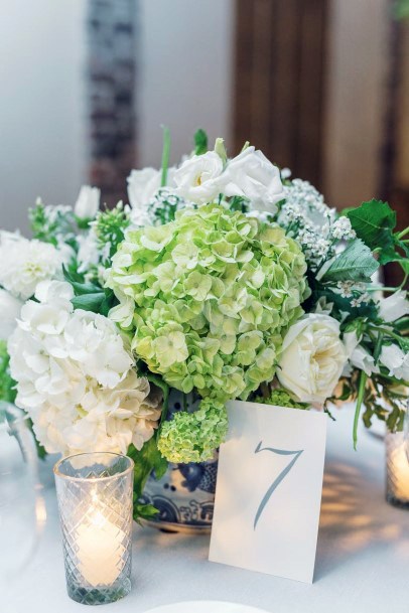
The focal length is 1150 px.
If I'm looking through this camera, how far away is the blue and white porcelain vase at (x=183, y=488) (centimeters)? 124 centimeters.
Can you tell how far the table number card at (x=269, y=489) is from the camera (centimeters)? 119 centimeters.
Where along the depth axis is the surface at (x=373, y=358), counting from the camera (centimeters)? 120 centimeters.
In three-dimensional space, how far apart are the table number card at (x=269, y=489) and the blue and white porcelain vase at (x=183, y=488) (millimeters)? 104 millimeters.
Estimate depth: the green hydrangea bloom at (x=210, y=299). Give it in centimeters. 112 centimeters.
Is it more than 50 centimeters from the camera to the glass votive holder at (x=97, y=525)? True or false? True.
